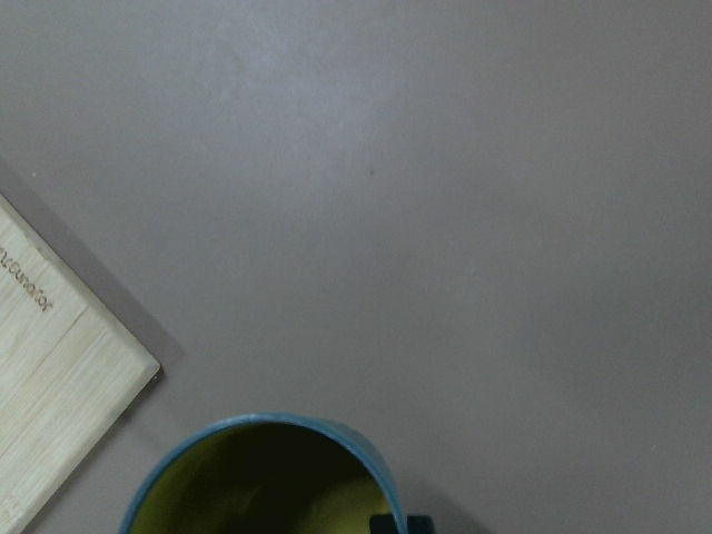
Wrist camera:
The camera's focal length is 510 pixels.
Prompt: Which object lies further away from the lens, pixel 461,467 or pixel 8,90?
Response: Pixel 8,90

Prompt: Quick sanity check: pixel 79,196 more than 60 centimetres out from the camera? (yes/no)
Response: No

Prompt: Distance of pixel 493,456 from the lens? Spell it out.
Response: Thirty-two centimetres

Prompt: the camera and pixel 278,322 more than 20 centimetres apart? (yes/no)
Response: Yes

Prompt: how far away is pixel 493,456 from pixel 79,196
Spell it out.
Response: Thirty-four centimetres

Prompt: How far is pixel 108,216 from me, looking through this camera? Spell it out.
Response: Thirty-eight centimetres

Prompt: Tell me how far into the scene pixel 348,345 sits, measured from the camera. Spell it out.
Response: Thirty-four centimetres

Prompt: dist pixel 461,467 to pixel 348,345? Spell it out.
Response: Ten centimetres

